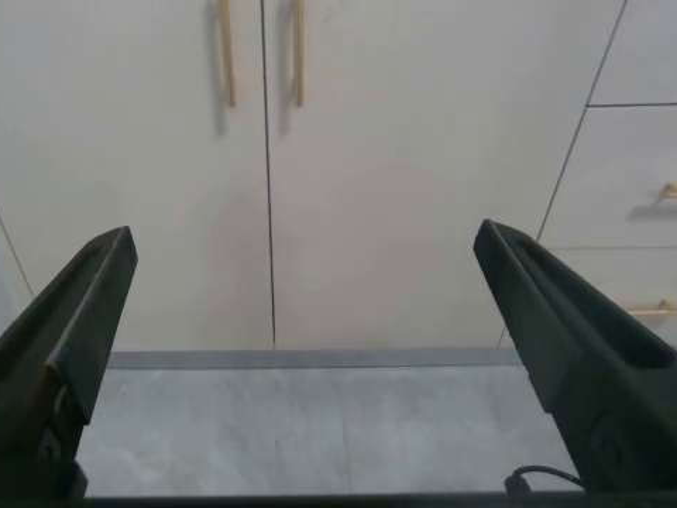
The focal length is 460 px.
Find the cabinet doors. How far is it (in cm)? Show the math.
Pixel: (389, 184)
Edge pixels: (272, 174), (557, 174)
Size in the image = 557 − 272 = 285 px
Actual size ≈ 39.8 cm
Depth = focal length × actual size / size in the image = 460 × 39.8 / 285 = 64.2 cm
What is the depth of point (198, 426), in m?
0.877
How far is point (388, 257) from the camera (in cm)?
72.7
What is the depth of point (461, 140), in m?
0.603
